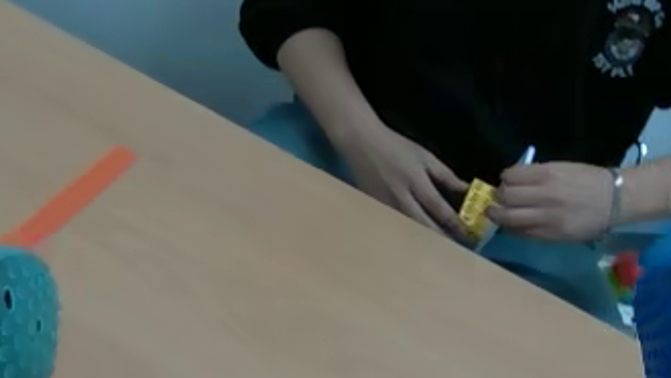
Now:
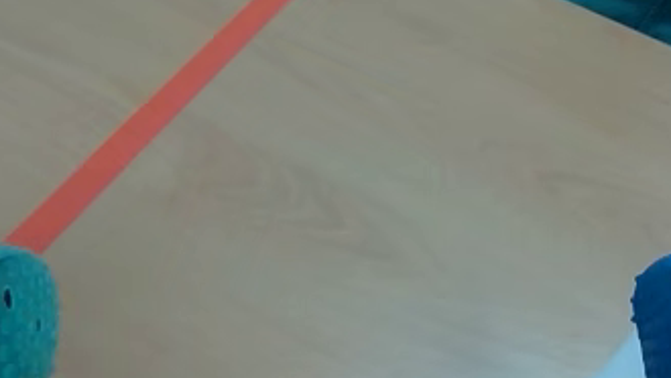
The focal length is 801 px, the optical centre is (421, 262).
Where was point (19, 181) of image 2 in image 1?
out of view
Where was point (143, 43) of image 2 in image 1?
out of view
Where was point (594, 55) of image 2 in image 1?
[390, 249]
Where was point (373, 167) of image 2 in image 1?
[183, 348]
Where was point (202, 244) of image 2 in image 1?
out of view
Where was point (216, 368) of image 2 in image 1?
out of view
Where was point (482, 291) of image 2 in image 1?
out of view
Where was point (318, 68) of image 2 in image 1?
[137, 248]
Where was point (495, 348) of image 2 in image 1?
out of view
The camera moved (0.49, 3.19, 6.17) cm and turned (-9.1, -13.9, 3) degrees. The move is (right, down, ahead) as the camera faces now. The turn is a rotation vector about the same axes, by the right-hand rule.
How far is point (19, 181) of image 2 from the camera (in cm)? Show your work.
In image 1: out of view, so can't triangulate
Depth ≈ 41.4 cm
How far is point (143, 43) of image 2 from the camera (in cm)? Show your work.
In image 1: out of view, so can't triangulate
Depth ≈ 49.0 cm
